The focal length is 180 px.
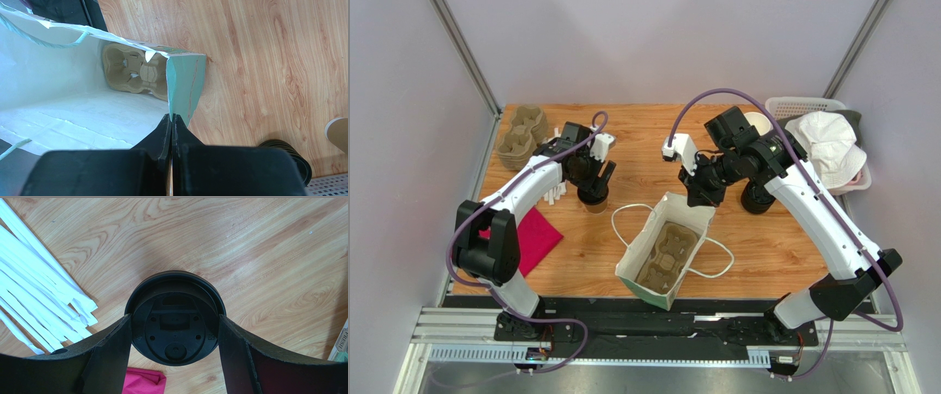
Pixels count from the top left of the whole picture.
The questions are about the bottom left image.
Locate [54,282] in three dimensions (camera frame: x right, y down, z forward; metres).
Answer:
(-0.158, -0.020, 0.227)

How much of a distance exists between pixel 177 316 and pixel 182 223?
0.415 feet

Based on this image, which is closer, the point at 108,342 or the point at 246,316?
the point at 108,342

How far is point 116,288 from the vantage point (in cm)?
23.8

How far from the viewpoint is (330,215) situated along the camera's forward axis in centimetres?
20.9

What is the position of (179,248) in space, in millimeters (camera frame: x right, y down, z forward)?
(4, -62, 221)

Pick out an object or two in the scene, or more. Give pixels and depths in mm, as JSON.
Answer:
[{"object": "takeout coffee", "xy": [174, 316], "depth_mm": 139}, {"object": "table", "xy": [253, 243], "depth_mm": 219}]

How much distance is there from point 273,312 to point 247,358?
0.197m

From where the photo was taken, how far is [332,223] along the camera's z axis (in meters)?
0.212

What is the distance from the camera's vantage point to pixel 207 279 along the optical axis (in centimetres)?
23.5

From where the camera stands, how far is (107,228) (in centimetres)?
21.2

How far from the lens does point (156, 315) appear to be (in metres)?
0.138

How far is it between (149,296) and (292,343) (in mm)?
252

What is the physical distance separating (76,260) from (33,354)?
170mm

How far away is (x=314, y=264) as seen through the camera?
0.750ft

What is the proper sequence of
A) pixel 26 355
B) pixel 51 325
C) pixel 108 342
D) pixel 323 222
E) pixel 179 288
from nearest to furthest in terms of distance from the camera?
pixel 108 342 < pixel 179 288 < pixel 323 222 < pixel 51 325 < pixel 26 355

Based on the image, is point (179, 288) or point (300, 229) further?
point (300, 229)

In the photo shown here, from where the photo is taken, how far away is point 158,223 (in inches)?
8.31
